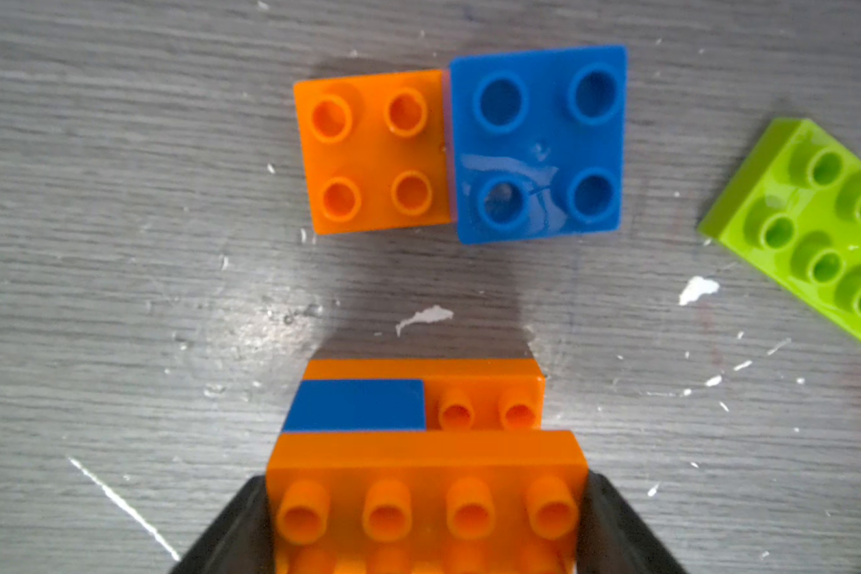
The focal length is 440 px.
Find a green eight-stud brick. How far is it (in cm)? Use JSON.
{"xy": [809, 215], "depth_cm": 10.2}
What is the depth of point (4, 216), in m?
0.104
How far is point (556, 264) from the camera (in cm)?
11.3
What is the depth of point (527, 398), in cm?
10.8
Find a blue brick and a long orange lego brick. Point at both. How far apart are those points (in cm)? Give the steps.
Blue brick: pixel (537, 106), depth ≈ 7.3 cm
Long orange lego brick: pixel (428, 510), depth ≈ 8.4 cm
Difference in the image plane ≈ 7.1 cm
Depth difference = 8.4 - 7.3 = 1.1 cm
Straight-line distance = √(difference in the image plane² + depth difference²) = √(7.1² + 1.1²) = 7.2 cm
